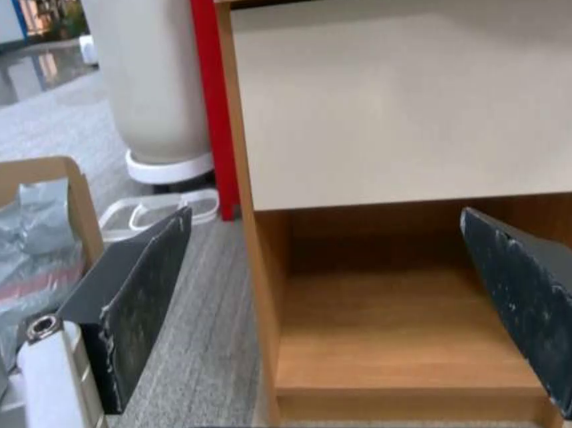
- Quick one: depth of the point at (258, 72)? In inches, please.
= 11.3
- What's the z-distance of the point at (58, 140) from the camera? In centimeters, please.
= 166.0
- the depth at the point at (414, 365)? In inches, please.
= 17.3
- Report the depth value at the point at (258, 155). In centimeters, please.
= 31.6
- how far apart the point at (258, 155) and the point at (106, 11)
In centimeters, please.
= 74.8
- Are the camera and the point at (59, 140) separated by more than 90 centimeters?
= Yes.
